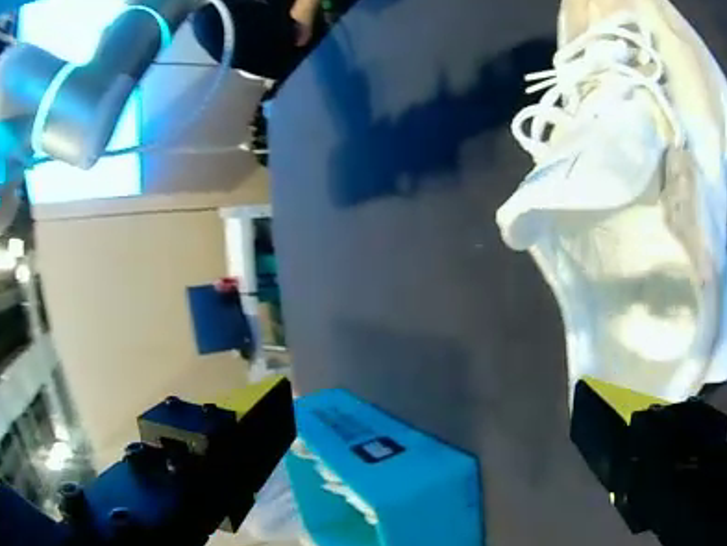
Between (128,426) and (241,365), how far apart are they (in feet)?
3.136

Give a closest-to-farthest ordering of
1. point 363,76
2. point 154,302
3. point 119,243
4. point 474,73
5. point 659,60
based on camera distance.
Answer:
point 659,60, point 474,73, point 363,76, point 119,243, point 154,302

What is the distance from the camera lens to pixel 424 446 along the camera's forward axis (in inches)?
17.84

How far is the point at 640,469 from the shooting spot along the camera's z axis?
0.187ft

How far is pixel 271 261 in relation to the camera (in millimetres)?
1758

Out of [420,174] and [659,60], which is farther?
[420,174]

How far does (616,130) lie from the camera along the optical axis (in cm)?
12.1

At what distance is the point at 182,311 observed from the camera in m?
2.168

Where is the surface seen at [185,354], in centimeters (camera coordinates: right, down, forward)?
(-111.6, 51.6, 222.8)

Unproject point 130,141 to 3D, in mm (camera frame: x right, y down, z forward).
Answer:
(-1137, -572, 1547)

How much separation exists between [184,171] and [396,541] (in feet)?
6.779

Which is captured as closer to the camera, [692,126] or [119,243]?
[692,126]

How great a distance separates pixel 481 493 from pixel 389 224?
0.357 meters

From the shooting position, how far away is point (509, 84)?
0.299m

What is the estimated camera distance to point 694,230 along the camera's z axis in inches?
4.62

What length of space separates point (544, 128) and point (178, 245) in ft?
7.335

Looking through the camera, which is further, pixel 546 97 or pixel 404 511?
pixel 404 511

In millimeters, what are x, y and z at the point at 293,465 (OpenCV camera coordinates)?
(-143, 359, 665)

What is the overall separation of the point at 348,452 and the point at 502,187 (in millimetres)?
364

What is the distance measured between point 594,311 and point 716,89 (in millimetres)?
151

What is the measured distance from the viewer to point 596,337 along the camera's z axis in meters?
0.182

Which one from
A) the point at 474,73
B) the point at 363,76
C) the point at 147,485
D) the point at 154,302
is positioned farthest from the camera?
the point at 154,302

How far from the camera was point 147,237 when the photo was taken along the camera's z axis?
6.509 ft
